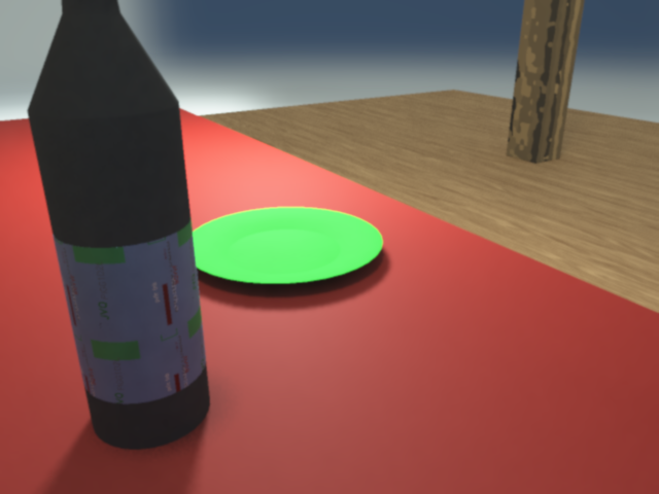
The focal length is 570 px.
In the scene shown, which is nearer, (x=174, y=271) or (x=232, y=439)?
(x=174, y=271)

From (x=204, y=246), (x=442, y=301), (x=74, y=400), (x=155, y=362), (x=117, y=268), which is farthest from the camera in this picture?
(x=204, y=246)

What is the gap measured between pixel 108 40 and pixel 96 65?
1.7cm

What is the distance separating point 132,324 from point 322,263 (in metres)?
0.340

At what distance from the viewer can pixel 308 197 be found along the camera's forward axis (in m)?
0.934

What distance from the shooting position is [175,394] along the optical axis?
39.9 centimetres

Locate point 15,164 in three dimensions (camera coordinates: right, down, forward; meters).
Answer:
(-0.625, -0.165, 1.136)

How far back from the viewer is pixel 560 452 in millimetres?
399

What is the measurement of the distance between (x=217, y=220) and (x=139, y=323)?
42.4cm

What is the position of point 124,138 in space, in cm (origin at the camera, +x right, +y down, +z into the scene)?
(-11.6, -6.1, 32.2)

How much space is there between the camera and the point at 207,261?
66.5cm

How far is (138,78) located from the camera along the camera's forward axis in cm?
32.8

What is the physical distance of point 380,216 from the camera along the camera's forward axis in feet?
2.775

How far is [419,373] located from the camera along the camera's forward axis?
0.486 meters

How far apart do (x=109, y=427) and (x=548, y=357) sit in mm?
365

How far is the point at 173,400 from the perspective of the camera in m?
0.399

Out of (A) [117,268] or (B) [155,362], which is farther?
(B) [155,362]

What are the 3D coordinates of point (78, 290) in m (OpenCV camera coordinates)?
(-0.158, 0.028, 0.359)

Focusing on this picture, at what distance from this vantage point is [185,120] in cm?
155.8

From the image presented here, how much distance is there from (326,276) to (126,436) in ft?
0.915

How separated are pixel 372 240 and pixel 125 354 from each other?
0.402 m

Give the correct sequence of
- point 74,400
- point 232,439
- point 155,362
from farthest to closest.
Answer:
point 74,400 > point 232,439 > point 155,362
